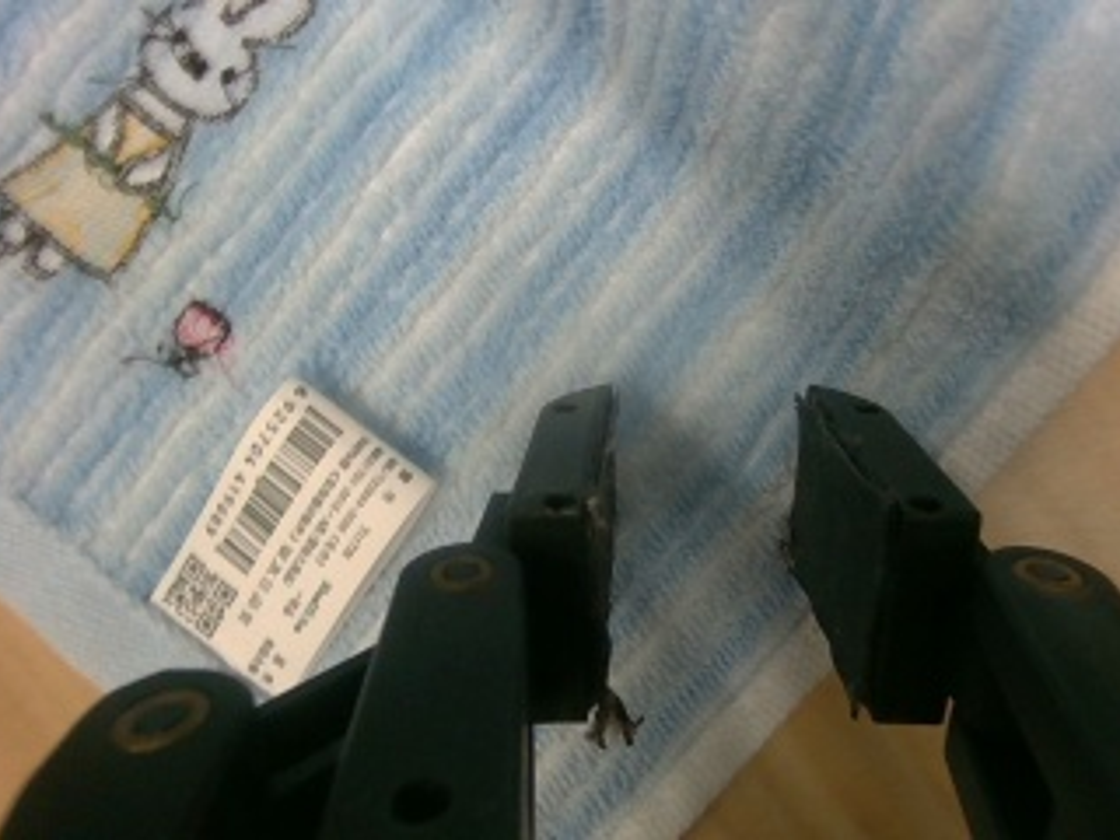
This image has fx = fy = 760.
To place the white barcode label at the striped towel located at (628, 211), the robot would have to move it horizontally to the right in the image.
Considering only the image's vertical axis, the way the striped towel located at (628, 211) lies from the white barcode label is up.
